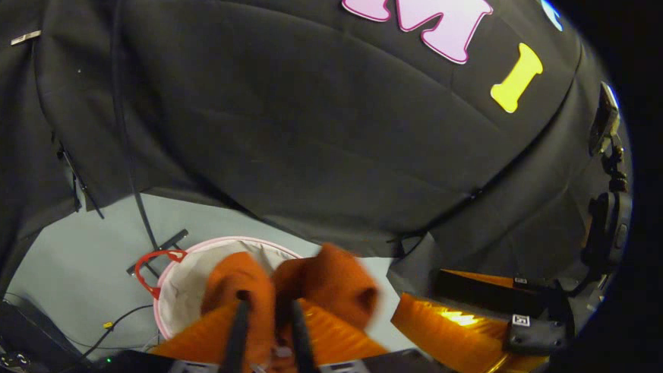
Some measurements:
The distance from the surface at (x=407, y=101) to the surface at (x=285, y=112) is 32.4 cm.
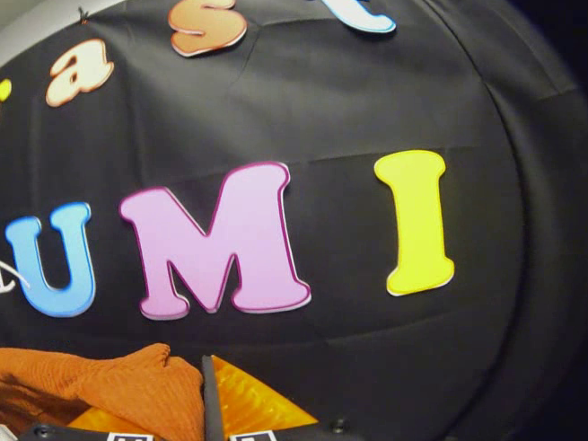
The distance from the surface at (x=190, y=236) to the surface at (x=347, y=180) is 30.9 cm.
